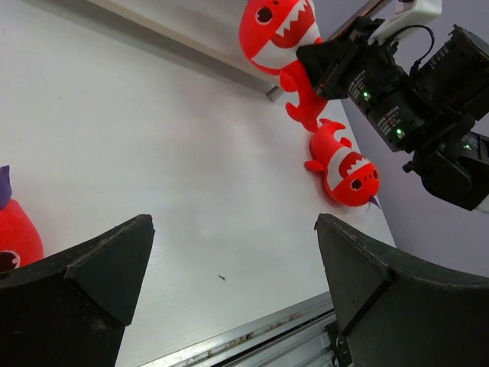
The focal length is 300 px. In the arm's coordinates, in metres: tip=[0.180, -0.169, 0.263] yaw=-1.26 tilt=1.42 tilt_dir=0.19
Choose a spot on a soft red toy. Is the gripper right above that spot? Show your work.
Soft red toy: pixel (276, 27)
Going straight down, the gripper lands at: (107, 290)
Error right in the picture ≈ 0.104 m
Error up in the picture ≈ 0.320 m
Picture right, in the arm's axes = (cos(yaw), sin(yaw)) = (cos(-1.26), sin(-1.26)) = (0.306, -0.952)
Picture up, in the arm's axes = (-sin(yaw), cos(yaw)) = (0.952, 0.306)
Move = error right * picture right + error up * picture up = 0.104 * (0.306, -0.952) + 0.320 * (0.952, 0.306) = (0.336, -0.001) m
New position = tip + move = (0.180, -0.169) + (0.336, -0.001) = (0.516, -0.170) m
Length of the move = sqrt(0.336^2 + (-0.001)^2) = 0.336 m
Lined up (within 0.02 m)? 0.336 >= 0.02, so no
